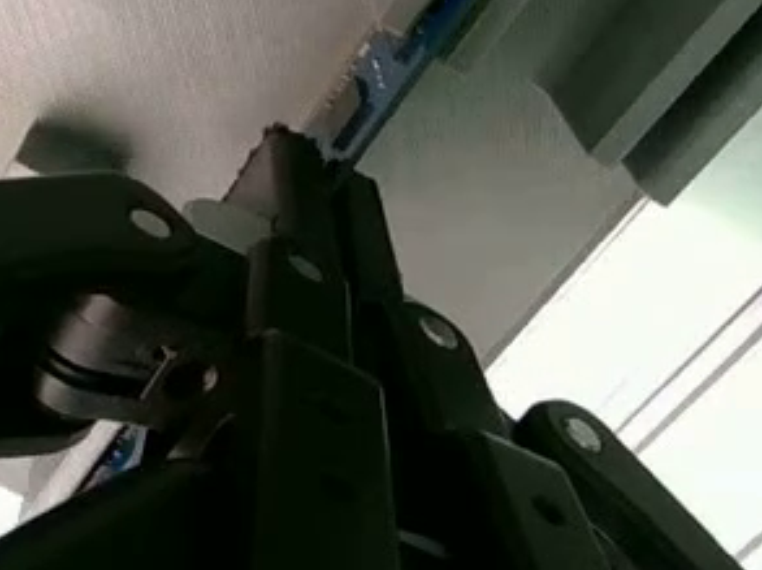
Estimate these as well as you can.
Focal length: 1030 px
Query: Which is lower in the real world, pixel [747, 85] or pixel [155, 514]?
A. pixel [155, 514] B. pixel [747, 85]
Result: B
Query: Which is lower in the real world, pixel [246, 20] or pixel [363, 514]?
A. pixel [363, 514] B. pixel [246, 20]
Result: B
